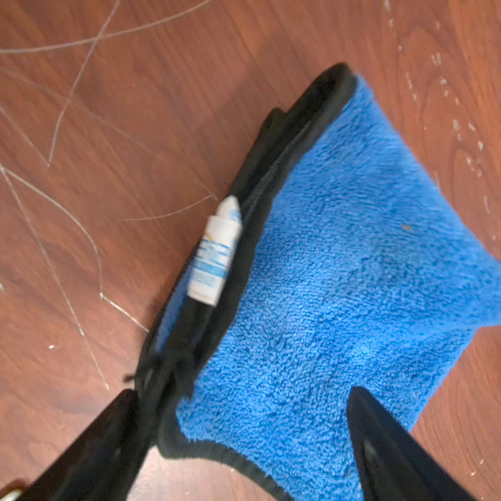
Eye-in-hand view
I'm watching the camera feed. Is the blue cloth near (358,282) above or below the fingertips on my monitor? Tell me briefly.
The blue cloth near (358,282) appears above the fingertips in the image.
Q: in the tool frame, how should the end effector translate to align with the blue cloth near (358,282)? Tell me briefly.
Just 5.1 centimetres to the right and 1.3 centimetres up.
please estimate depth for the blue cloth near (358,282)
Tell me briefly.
Looks like 13.5 centimetres.
